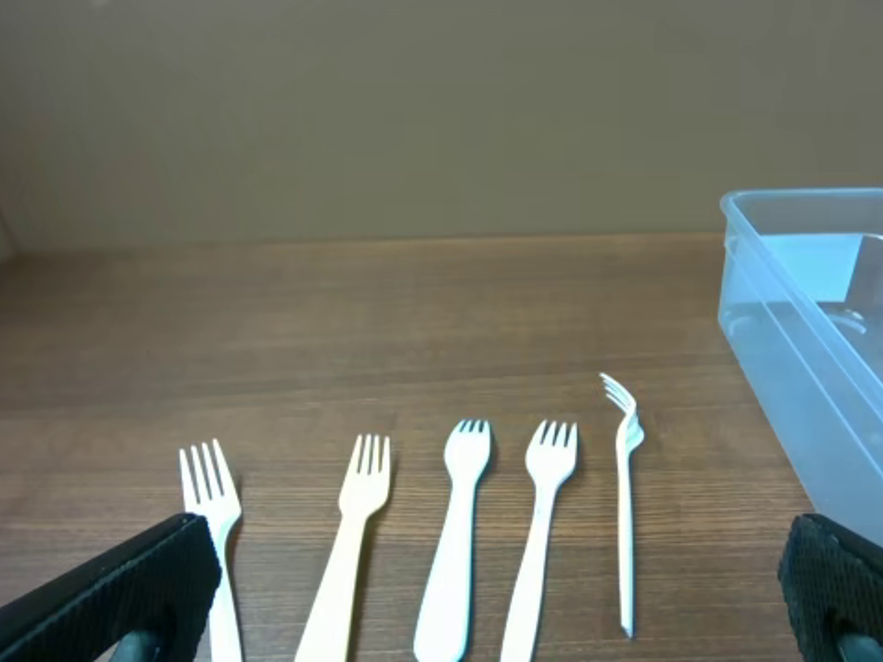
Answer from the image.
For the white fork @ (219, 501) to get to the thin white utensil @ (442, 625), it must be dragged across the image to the right.
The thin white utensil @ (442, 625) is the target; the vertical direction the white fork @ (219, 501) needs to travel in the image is down.
